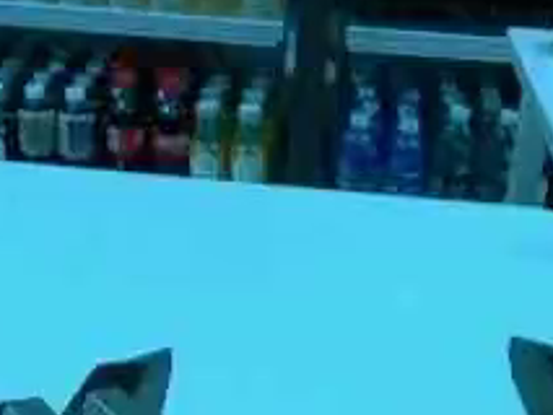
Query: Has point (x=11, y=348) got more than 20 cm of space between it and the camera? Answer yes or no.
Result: yes
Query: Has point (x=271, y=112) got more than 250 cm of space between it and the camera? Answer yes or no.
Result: no
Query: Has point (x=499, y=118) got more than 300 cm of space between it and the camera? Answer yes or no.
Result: no
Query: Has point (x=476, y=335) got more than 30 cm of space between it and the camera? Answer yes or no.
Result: yes
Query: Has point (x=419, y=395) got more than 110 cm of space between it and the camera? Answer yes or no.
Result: no
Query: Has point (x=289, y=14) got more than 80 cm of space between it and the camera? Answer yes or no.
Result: yes
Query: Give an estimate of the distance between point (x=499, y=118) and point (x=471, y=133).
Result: I get 6 cm.
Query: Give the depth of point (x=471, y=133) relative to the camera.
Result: Roughly 140 cm.
